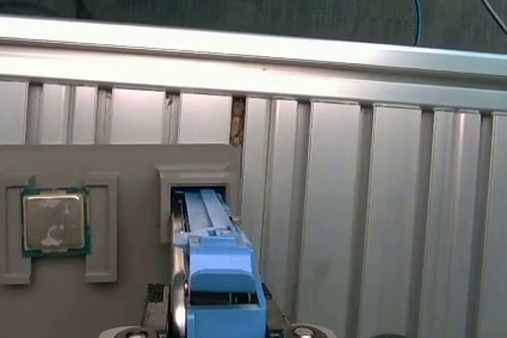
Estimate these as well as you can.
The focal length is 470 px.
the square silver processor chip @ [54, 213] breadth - 3.4 centimeters
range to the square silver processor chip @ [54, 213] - 25.7 centimeters
